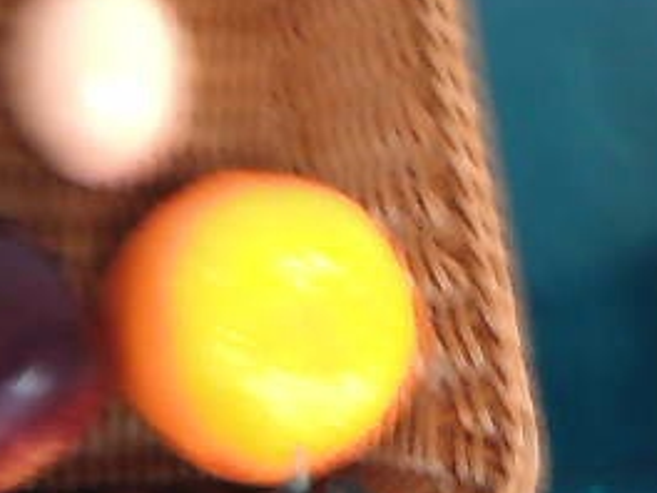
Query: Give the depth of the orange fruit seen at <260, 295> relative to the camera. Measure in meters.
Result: 0.259 meters or so.
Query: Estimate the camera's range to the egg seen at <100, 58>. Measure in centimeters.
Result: I'd estimate 28.5 centimeters.
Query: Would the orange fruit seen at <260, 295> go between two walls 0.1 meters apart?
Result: yep
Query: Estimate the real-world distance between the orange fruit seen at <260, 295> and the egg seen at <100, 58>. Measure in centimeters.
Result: Roughly 7.6 centimeters.
